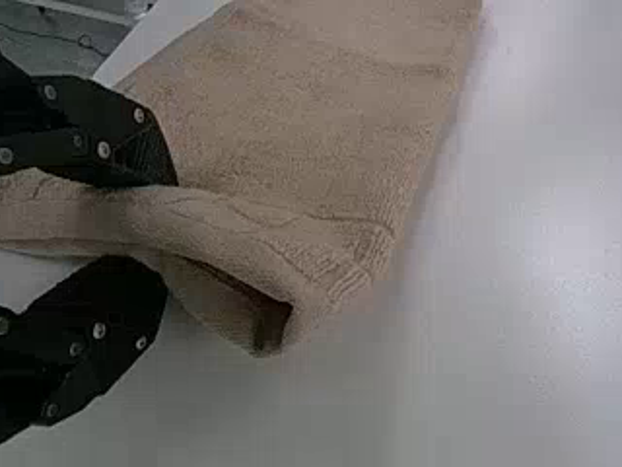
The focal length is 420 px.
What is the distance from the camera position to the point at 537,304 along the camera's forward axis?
198mm

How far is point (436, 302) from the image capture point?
193 millimetres

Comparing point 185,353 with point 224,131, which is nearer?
point 185,353

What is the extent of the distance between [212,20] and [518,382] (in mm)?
294

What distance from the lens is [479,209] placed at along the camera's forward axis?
0.760 ft

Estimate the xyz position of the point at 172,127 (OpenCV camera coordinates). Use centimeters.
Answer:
(-7.9, -6.0, 24.1)

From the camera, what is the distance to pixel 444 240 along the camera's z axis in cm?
21.5

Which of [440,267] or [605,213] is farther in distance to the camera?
[605,213]

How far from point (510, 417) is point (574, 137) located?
210 mm

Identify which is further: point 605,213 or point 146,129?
point 605,213

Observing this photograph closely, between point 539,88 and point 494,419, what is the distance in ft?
0.854

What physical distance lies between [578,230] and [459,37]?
16.5 cm

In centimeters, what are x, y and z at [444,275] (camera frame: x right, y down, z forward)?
(6.5, 2.0, 20.2)

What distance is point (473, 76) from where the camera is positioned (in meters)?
0.313

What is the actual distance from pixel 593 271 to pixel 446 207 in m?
0.083

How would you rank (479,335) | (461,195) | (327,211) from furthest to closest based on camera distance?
1. (461,195)
2. (327,211)
3. (479,335)

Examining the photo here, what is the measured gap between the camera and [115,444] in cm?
14.6

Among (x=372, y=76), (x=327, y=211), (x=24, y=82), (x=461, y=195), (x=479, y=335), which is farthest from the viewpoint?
(x=372, y=76)

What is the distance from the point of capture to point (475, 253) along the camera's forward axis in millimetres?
213

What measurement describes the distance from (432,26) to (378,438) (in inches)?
11.41

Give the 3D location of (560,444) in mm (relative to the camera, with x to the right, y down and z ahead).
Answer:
(98, 83, 161)

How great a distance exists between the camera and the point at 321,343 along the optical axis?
0.175 meters

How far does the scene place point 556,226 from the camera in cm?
23.1
